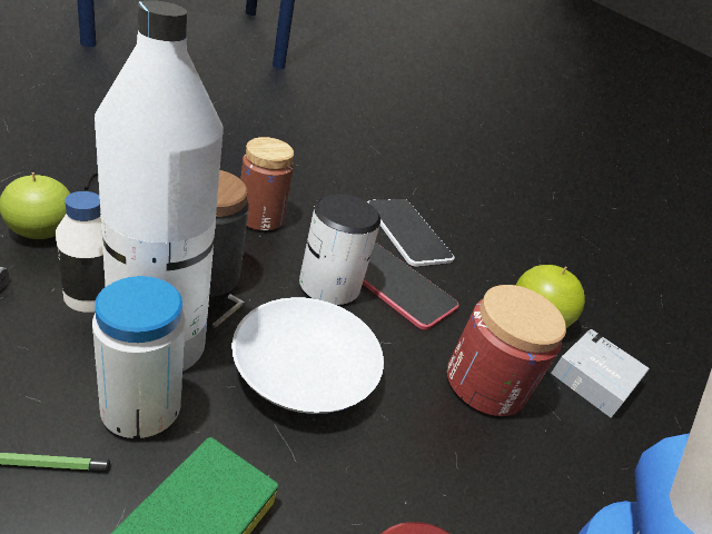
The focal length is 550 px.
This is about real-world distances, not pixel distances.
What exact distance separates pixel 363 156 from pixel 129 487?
677 millimetres

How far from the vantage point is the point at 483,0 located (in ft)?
8.103

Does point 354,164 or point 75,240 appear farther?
point 354,164

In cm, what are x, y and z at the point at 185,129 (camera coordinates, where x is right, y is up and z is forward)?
(-11.6, 9.3, 37.6)

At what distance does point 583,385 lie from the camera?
60.8cm

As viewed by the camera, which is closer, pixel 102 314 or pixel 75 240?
pixel 102 314

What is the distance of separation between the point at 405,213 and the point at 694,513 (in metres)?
0.550

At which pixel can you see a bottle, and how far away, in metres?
[81,250], 0.505 metres

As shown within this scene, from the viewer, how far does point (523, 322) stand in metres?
0.517

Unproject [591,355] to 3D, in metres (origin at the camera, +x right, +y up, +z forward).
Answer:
(0.267, -0.100, 0.627)

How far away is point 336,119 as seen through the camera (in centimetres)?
106.5

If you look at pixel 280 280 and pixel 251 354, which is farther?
pixel 280 280

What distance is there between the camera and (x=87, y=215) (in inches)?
19.54

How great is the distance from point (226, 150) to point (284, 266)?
291 mm

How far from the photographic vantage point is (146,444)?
0.455 m

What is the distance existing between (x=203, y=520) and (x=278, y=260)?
0.347 m

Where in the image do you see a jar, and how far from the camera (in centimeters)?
[139, 355], 39.3 centimeters

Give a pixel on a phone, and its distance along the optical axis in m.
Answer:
[411,233], 0.787 m

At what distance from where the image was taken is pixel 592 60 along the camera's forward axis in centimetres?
199.5

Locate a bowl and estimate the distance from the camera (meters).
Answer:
(307, 355), 0.566 meters

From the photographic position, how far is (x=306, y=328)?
1.928ft
